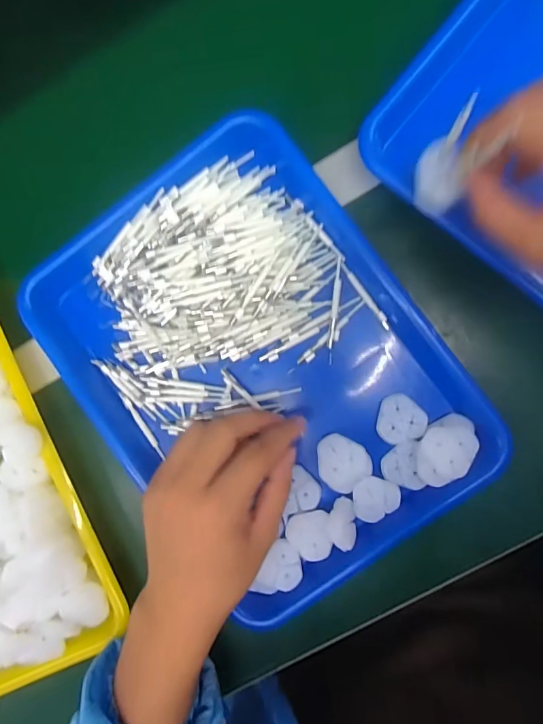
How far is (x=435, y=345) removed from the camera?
12.59 inches

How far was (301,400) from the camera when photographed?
1.137 ft

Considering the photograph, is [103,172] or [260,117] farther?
[103,172]

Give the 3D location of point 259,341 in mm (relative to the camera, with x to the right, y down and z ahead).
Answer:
(-9, -16, 338)

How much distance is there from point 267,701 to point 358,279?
0.343 metres

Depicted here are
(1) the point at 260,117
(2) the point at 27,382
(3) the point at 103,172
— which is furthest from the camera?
(3) the point at 103,172

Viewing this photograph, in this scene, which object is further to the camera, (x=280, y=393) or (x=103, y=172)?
(x=103, y=172)

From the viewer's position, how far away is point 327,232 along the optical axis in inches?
13.29

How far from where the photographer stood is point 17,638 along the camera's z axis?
0.330 meters

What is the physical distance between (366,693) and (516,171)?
1.282 ft

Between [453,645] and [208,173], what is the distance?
0.419 metres

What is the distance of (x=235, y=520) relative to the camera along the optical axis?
0.879ft

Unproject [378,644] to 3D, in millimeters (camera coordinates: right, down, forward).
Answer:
(90, 237, 366)

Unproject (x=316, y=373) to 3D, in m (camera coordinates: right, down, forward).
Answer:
(0.036, 0.009, 0.344)

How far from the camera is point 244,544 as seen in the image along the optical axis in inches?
10.82

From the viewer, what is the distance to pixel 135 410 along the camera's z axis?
354 mm

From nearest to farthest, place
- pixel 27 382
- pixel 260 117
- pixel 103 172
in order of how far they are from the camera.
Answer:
pixel 260 117, pixel 27 382, pixel 103 172

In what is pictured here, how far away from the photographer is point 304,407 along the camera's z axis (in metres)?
0.348

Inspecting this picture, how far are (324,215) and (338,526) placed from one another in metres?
0.236

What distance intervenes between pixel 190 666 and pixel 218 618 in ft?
0.111

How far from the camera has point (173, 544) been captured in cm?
27.4

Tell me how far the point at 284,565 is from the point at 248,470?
103 mm
